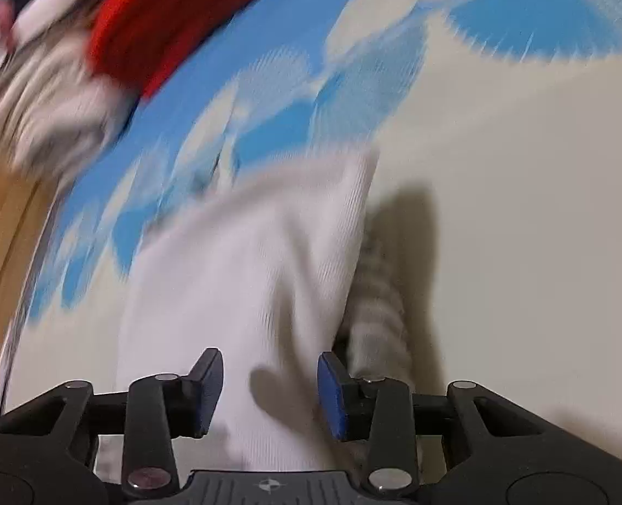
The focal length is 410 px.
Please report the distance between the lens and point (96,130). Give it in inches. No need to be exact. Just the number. 38
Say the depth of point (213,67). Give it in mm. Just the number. 702
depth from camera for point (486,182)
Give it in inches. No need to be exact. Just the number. 10
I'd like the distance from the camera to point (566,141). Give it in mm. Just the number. 212
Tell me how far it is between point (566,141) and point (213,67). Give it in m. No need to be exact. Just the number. 0.66
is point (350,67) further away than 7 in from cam Yes
